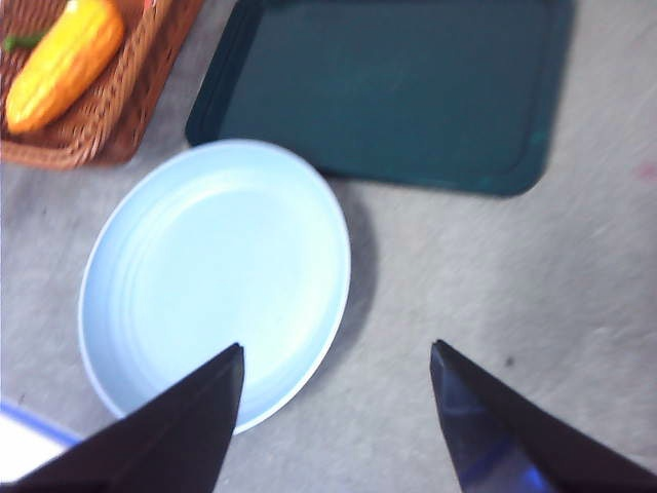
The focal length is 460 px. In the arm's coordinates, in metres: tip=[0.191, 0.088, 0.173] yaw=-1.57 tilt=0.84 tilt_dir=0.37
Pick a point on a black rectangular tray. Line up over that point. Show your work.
Black rectangular tray: pixel (390, 92)
Spot straight below the gripper: (439, 400)
Offset right in the image ≈ -0.016 m
Offset up in the image ≈ 0.203 m
Image right, in the arm's axes = (cos(yaw), sin(yaw)) = (cos(-1.57), sin(-1.57)) = (0.001, -1.000)
Image up, in the arm's axes = (-sin(yaw), cos(yaw)) = (1.000, 0.001)
Move = offset right × image right + offset up × image up = -0.016 × (0.001, -1.000) + 0.203 × (1.000, 0.001) = (0.203, 0.016) m
New position = tip + move = (0.191, 0.088) + (0.203, 0.016) = (0.394, 0.104) m
Length of the move = √(0.203² + 0.016²) = 0.204 m
Lined up before moving (within 0.02 m)? 0.204 ≥ 0.02, so no
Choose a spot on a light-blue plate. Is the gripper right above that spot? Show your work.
Light-blue plate: pixel (206, 277)
Spot straight below the gripper: (439, 400)
Offset right in the image ≈ -0.155 m
Offset up in the image ≈ 0.084 m
Image right, in the arm's axes = (cos(yaw), sin(yaw)) = (cos(-1.57), sin(-1.57)) = (0.001, -1.000)
Image up, in the arm's axes = (-sin(yaw), cos(yaw)) = (1.000, 0.001)
Move = offset right × image right + offset up × image up = -0.155 × (0.001, -1.000) + 0.084 × (1.000, 0.001) = (0.084, 0.155) m
New position = tip + move = (0.191, 0.088) + (0.084, 0.155) = (0.275, 0.243) m
Length of the move = √(0.084² + 0.155²) = 0.176 m
Lined up (within 0.02 m)? 0.176 ≥ 0.02, so no
